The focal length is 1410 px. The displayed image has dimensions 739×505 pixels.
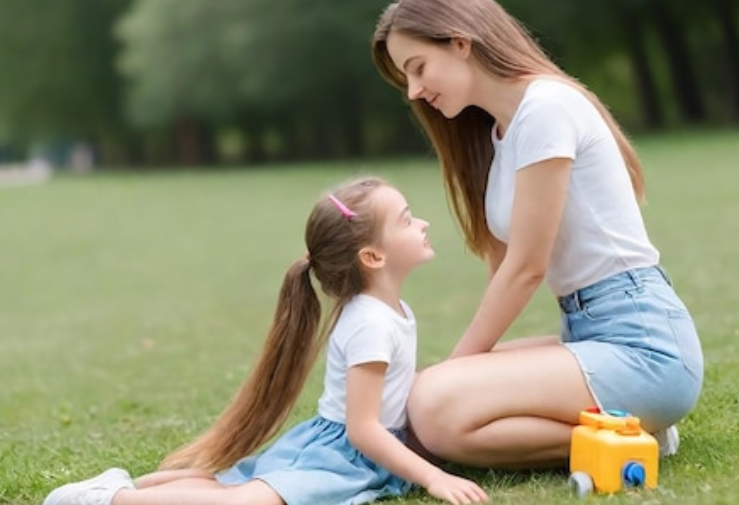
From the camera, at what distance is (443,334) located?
35.7ft

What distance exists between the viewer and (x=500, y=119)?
17.9 feet

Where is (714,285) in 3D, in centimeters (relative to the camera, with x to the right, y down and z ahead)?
(289, 28, 1179)

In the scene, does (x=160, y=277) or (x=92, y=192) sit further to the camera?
(x=92, y=192)

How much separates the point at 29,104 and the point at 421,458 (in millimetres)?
62318

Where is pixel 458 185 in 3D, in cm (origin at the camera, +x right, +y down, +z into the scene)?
(37, -28, 583)

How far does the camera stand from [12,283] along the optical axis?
2043 centimetres

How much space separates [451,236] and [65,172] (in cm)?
5328

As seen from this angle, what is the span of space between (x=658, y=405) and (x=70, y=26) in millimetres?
61795

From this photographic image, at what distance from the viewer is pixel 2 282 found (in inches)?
818

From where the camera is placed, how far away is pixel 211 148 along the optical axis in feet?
223

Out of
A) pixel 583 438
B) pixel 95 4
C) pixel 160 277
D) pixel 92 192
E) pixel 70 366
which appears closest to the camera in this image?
pixel 583 438

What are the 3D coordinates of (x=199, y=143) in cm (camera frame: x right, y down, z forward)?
(-824, -529, 6804)

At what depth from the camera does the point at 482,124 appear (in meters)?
5.67

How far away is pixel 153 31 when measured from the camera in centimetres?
5344

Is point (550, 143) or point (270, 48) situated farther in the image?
point (270, 48)

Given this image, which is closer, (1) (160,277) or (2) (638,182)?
(2) (638,182)

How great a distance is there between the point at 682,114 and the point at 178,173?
20.7m

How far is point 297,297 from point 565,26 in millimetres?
41473

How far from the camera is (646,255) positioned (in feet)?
17.5

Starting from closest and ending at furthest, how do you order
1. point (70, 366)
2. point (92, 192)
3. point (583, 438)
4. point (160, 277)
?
1. point (583, 438)
2. point (70, 366)
3. point (160, 277)
4. point (92, 192)

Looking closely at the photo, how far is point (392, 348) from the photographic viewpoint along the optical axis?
5207 mm

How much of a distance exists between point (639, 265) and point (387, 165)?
3951 centimetres
